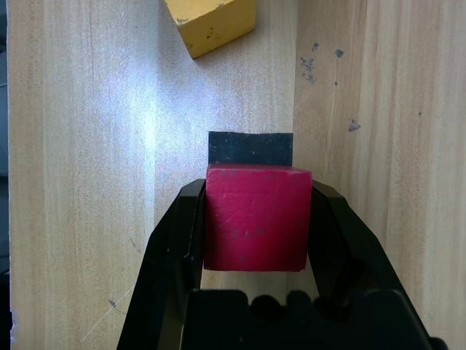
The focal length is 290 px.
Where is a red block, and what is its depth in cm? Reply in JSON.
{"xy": [258, 214], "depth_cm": 11.6}
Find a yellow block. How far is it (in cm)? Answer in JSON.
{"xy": [206, 28], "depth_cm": 14.9}
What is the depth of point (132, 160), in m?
0.178
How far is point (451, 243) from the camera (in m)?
0.168
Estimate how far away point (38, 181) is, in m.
0.179
